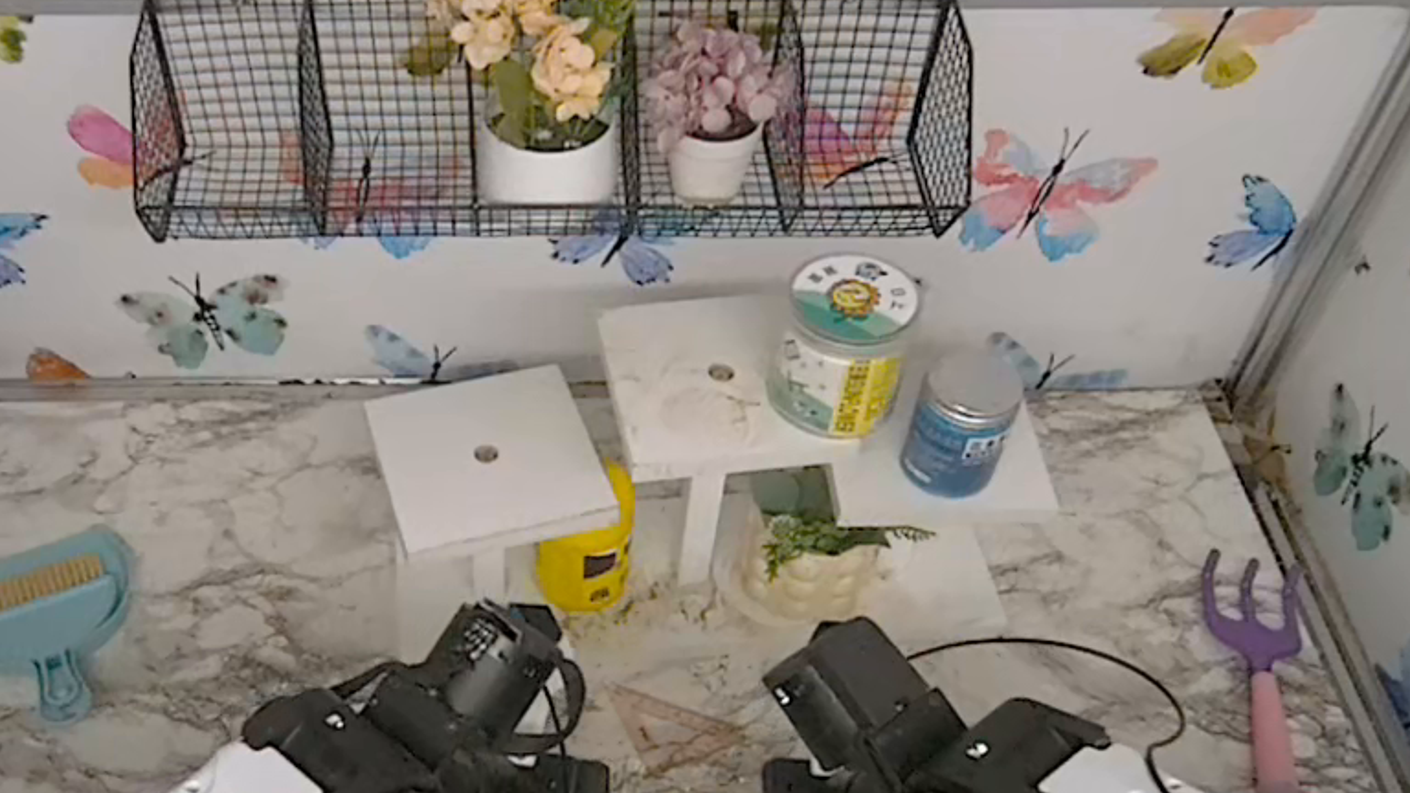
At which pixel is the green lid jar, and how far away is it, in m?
(839, 364), 0.841 m
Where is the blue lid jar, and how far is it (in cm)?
(953, 437), 90.4 cm
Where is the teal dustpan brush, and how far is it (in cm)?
(17, 614), 107.3 cm
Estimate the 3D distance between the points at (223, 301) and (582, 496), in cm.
43.4
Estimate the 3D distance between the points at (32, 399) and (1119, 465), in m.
0.964
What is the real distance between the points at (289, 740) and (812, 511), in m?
0.527
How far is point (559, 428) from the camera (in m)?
0.991
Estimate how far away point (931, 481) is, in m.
0.943
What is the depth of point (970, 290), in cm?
118.9
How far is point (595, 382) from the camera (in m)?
0.953
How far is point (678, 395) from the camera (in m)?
0.915
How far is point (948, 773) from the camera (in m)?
0.620
